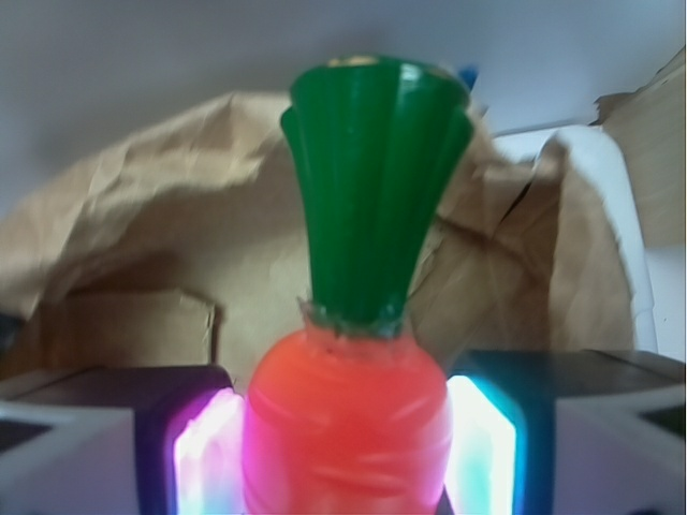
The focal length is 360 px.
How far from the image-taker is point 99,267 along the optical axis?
0.20 meters

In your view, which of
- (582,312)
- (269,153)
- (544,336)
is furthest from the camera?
(544,336)

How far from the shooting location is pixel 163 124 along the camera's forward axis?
0.11 m

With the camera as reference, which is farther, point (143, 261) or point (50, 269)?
point (143, 261)

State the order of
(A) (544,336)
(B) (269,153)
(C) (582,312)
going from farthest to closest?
1. (A) (544,336)
2. (B) (269,153)
3. (C) (582,312)

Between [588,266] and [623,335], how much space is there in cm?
2.1

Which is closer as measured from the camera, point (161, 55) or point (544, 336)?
point (161, 55)

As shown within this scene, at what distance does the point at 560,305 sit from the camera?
91 mm

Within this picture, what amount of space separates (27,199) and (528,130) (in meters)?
0.24

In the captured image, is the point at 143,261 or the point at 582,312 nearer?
the point at 582,312

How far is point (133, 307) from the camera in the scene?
0.20 metres

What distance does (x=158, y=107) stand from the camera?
0.13 m

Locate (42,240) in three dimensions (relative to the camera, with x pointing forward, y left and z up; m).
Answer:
(0.105, 0.089, 0.007)

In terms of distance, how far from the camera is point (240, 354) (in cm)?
19.7

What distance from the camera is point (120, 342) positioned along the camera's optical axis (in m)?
0.20

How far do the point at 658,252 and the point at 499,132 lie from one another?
114 mm

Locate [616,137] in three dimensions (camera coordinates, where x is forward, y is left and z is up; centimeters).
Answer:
(18.3, -16.2, 7.0)

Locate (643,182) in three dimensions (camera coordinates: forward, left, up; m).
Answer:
(0.170, -0.166, 0.042)

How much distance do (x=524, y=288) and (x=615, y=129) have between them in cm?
10.8

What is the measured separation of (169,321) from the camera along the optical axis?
0.650 ft

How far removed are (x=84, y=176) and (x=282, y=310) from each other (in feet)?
0.39

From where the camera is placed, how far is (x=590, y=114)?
18.9 centimetres

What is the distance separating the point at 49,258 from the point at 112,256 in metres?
0.10
